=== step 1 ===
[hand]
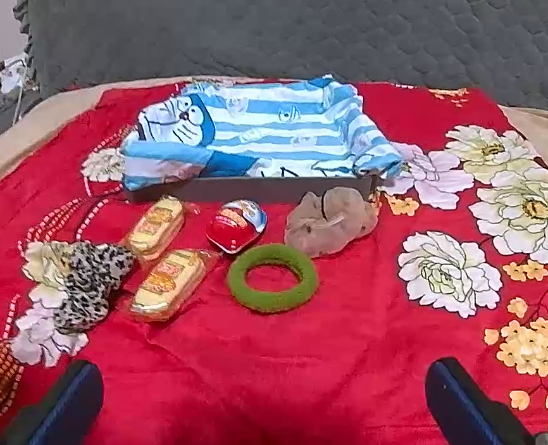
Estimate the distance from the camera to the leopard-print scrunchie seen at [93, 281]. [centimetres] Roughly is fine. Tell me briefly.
Somewhere near 33 cm.
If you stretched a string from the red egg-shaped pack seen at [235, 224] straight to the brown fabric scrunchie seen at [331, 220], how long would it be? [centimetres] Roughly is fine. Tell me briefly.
Around 10 cm, point to point.
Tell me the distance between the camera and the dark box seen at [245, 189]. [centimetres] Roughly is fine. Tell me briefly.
45 cm.
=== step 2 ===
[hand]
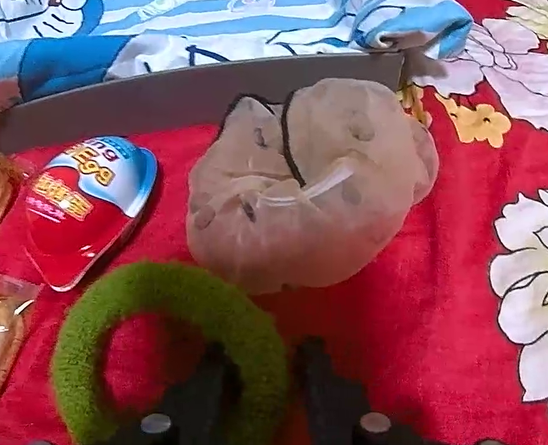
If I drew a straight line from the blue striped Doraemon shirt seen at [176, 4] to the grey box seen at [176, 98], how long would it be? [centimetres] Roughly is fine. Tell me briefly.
About 16 cm, straight-line.
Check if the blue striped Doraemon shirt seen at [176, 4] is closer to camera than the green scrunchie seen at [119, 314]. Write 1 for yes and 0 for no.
0
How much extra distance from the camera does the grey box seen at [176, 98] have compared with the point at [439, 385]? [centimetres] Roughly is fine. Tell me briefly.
7 cm, approximately.
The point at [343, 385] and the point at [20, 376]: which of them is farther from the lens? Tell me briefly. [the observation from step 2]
the point at [20, 376]
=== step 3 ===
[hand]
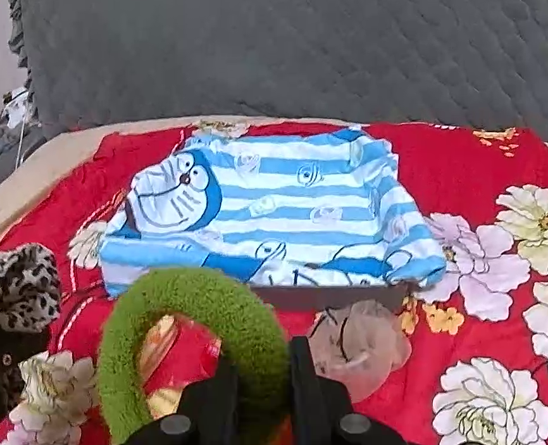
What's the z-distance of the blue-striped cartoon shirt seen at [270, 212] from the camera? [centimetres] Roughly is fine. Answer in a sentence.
The camera is 48 cm from the blue-striped cartoon shirt seen at [270, 212].
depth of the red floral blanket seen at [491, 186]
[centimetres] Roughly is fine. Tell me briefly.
I'd say 46 cm.
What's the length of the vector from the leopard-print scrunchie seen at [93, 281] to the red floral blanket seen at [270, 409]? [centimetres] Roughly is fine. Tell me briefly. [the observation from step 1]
It comes to 20 cm.
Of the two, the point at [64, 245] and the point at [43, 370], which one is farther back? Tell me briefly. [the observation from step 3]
The point at [64, 245].
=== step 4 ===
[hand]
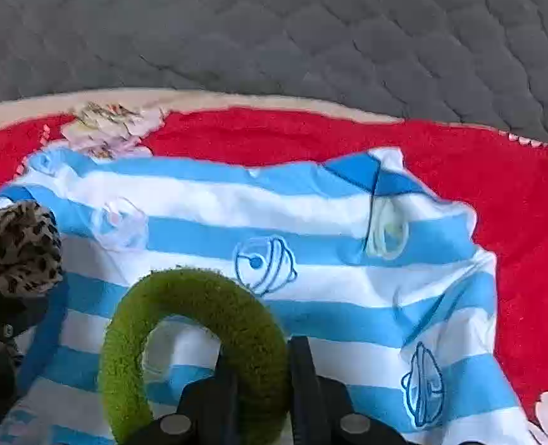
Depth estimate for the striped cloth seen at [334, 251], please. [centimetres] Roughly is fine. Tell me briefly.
Estimated at 21 cm.
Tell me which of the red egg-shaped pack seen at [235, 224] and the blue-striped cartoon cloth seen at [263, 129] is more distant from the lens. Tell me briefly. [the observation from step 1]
The blue-striped cartoon cloth, I'd say.
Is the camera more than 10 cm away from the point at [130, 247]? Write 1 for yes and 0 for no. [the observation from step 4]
1
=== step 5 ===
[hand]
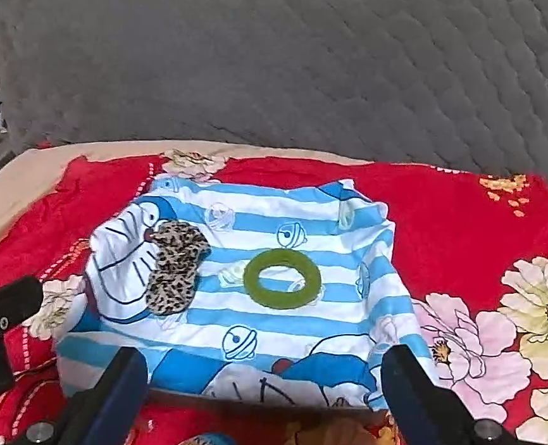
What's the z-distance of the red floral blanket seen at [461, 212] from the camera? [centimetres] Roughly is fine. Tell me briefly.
Close to 47 cm.
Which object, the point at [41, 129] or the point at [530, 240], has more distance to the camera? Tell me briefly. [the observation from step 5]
The more distant is the point at [41, 129].
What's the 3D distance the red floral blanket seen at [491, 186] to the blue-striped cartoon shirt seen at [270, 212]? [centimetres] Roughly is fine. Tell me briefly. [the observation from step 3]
~30 cm
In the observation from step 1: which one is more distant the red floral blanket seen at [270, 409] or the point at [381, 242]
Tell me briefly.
Farther: the point at [381, 242]
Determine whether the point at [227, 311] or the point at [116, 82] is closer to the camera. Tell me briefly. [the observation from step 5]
Pretty sure it's the point at [227, 311].
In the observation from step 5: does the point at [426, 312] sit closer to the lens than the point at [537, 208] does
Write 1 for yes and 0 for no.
1
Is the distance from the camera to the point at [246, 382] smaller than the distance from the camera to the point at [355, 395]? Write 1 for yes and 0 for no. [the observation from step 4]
1
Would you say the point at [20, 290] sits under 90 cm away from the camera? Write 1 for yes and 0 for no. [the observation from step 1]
1
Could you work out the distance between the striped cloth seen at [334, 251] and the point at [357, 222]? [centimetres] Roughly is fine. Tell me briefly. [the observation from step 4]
Somewhere around 2 cm.
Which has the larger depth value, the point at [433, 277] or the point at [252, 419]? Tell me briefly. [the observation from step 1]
The point at [433, 277] is the more distant one.
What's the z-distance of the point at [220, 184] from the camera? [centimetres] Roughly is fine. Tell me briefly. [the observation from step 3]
About 53 cm from the camera.
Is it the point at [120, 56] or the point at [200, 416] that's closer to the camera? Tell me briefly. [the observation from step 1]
The point at [200, 416] sits closer.
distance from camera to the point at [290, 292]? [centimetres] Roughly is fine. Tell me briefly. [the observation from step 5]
Roughly 40 cm.
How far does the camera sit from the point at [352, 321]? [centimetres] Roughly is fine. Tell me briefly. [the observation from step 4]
Looks like 19 cm.
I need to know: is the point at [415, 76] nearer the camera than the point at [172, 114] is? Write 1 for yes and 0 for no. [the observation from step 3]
1
